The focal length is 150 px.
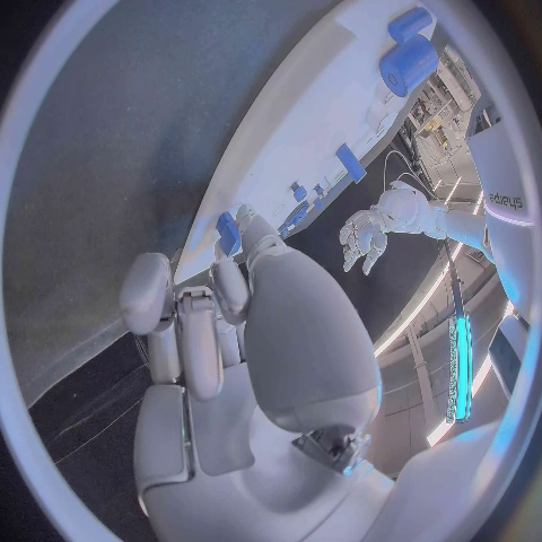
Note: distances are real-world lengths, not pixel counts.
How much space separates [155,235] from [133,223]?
0.02 m

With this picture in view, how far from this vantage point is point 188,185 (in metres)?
0.08

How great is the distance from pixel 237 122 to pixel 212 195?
4.2cm

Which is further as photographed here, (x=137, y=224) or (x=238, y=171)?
(x=238, y=171)

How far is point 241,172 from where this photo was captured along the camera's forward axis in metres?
0.09

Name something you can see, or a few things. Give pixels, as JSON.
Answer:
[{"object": "thick blue cylinder", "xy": [407, 63]}]

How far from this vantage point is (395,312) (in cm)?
109.7

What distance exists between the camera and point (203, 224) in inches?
4.53

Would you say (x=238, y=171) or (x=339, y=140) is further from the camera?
(x=339, y=140)

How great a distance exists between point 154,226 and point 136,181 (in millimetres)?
34

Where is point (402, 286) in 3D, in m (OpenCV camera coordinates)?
(1.247, 0.116, 1.058)

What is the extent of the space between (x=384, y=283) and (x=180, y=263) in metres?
1.47

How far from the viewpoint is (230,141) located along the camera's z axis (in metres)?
0.07

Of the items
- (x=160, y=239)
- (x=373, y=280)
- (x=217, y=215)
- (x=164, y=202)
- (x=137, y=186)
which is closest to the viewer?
(x=137, y=186)

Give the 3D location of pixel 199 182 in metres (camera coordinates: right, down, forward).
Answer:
(-0.041, -0.044, 0.083)

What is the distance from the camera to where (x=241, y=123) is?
0.07 meters

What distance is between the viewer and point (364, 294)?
3.699 feet

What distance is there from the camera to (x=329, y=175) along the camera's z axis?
9.59 inches
